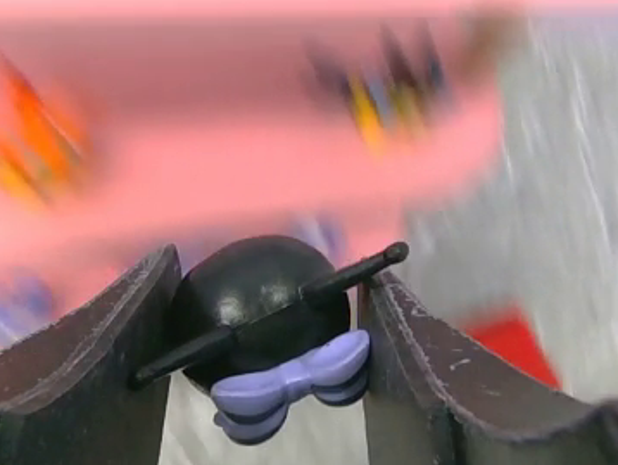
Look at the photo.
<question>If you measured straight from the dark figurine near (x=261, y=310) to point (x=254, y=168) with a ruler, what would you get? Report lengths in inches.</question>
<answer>9.9 in.</answer>
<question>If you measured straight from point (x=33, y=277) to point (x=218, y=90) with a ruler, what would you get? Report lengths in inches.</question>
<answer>6.6 in.</answer>
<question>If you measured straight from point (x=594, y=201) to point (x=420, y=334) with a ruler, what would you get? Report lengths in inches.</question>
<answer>26.4 in.</answer>
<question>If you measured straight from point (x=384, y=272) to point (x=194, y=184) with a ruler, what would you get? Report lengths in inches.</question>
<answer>9.6 in.</answer>
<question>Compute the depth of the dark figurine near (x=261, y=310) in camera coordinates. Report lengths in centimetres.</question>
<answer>12.8 cm.</answer>
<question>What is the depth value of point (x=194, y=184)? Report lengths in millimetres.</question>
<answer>360 mm.</answer>
